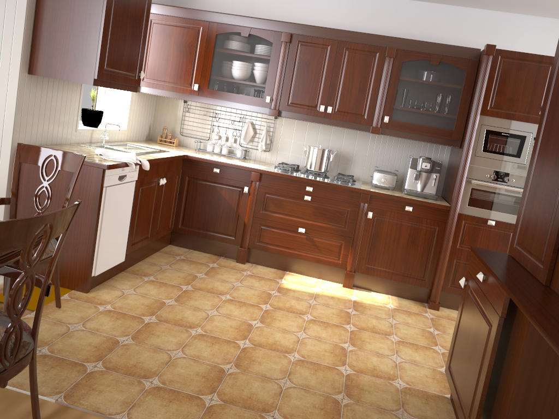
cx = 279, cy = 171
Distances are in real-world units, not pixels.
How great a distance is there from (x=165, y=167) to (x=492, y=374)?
8.71ft

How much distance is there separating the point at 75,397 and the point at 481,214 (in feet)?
9.82

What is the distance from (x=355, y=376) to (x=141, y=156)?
2030 mm

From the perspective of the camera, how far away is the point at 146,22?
3297mm

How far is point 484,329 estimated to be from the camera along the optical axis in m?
1.95

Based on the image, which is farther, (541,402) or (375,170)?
(375,170)

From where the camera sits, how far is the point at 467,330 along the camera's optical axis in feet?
7.23

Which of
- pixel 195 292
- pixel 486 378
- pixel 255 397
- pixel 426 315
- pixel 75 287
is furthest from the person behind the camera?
pixel 426 315

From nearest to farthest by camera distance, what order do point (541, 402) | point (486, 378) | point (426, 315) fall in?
point (541, 402), point (486, 378), point (426, 315)

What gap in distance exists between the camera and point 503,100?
3.59m

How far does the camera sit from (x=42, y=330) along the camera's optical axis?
96.1 inches

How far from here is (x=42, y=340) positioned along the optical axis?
2.35 meters

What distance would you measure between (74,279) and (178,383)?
1150mm

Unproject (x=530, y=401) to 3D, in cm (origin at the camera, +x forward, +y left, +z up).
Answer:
(170, -88, -81)

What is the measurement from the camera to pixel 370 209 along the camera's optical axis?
3834mm

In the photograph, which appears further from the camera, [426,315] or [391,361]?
[426,315]

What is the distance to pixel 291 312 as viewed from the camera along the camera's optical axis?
126 inches

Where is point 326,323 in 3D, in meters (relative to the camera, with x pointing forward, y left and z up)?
(3.13, -0.31, -0.99)

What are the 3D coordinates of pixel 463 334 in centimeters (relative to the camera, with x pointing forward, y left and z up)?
(224, -86, -76)

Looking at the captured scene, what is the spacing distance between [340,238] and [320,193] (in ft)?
1.31

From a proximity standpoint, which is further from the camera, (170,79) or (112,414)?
(170,79)

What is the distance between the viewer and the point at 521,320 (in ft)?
5.77

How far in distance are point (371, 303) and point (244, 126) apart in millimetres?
1946
